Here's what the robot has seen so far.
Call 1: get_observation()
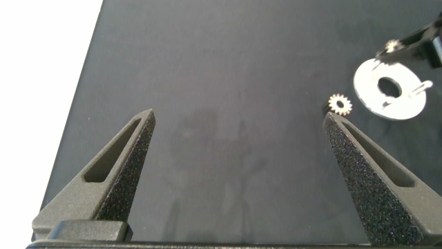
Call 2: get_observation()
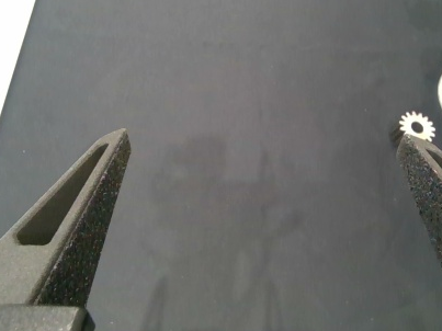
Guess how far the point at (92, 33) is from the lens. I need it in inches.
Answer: 18.0 inches
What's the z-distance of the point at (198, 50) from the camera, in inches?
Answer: 18.0 inches
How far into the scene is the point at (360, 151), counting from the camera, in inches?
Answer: 16.2 inches
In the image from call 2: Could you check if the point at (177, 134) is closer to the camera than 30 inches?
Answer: yes
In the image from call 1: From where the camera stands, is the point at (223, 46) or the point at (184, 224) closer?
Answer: the point at (184, 224)
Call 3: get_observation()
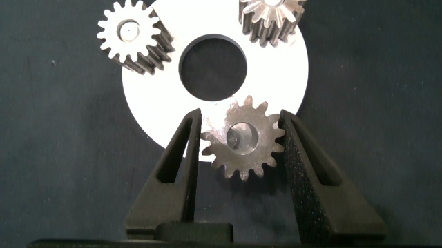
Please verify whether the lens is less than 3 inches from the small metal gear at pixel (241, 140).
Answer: no
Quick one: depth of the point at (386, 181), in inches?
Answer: 6.5 inches
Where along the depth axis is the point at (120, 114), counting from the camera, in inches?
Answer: 7.0 inches
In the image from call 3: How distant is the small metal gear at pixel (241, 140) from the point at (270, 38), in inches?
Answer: 3.6 inches
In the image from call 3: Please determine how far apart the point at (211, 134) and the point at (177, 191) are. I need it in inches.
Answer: 1.6 inches
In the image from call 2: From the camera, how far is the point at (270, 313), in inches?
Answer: 13.5 inches
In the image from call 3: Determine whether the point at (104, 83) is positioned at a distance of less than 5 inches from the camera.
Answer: no
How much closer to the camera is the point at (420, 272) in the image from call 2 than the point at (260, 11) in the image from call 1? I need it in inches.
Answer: 5.9 inches
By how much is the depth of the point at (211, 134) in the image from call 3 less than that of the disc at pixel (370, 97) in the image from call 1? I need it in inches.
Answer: 12.9 inches
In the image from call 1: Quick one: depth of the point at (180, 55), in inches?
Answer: 17.6 inches
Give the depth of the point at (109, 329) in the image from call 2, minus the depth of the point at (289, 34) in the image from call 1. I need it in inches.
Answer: -6.3 inches
